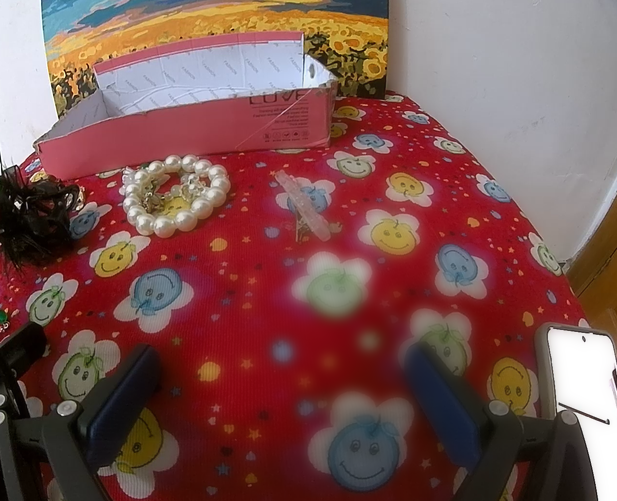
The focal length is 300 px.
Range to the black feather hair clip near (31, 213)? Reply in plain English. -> Around 12.0 centimeters.
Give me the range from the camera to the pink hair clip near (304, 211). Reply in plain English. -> The pink hair clip near (304, 211) sits about 16.5 centimeters away.
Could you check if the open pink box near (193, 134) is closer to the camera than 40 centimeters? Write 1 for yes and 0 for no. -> 1
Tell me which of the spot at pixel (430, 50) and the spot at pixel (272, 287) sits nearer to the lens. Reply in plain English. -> I'd say the spot at pixel (272, 287).
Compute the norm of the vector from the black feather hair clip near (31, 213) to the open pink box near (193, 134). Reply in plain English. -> Best guess: 13.5 centimeters.
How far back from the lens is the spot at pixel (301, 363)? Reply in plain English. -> Approximately 11.1 centimeters.
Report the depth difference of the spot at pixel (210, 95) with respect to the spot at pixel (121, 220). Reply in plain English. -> 16.1 centimeters, approximately.
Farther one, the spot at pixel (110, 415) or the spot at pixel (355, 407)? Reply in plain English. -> The spot at pixel (355, 407), it's more distant.
